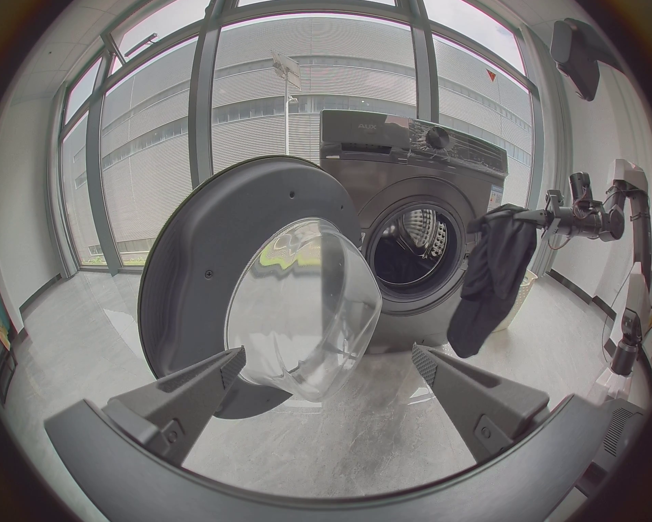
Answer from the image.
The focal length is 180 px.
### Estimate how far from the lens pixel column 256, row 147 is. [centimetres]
100.6

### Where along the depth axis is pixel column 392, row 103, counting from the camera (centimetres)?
88.1

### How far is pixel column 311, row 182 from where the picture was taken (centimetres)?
22.5

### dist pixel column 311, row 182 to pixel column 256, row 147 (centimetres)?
111.0

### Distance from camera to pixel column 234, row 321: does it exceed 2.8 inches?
Yes.

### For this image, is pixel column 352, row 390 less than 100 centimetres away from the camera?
Yes.

